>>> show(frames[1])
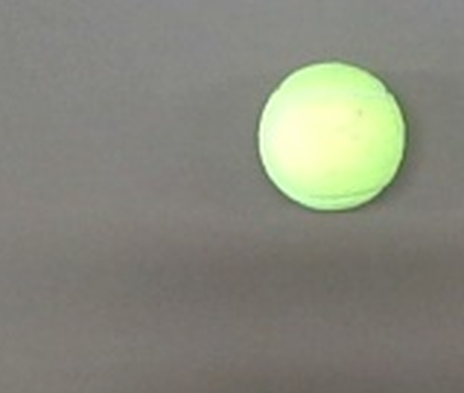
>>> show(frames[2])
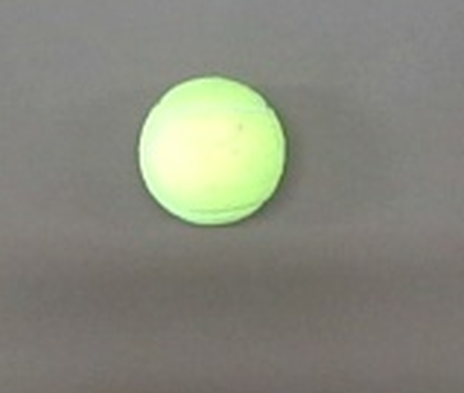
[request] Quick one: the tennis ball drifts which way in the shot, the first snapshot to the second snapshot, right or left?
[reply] left
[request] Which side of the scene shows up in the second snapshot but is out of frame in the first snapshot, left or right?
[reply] right
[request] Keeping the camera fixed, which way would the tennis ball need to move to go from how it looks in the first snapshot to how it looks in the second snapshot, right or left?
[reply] left
